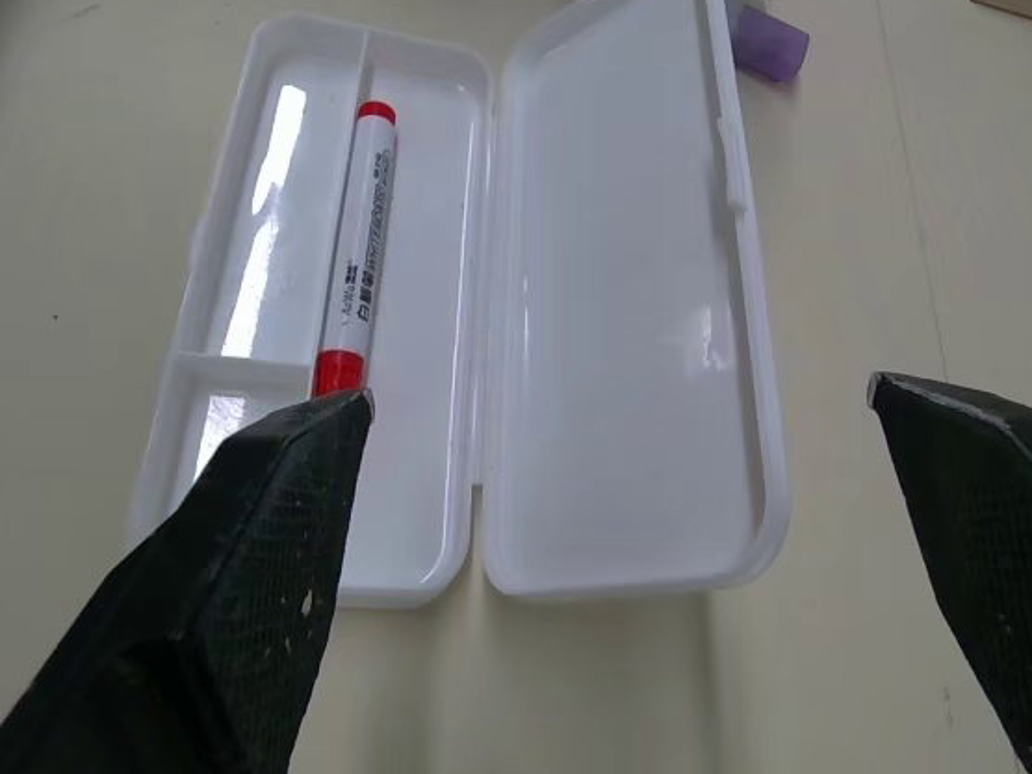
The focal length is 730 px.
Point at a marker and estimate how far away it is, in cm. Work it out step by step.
Location: (351, 303)
Edge pixels: (336, 246), (381, 252)
Size in the image = √((381 − 336)² + (252 − 246)²) = 45 px
True size ≈ 1.4 cm
Depth = focal length × true size / size in the image = 730 × 1.4 / 45 = 22.7 cm
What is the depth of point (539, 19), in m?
0.31
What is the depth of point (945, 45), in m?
0.40
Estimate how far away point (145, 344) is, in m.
0.21
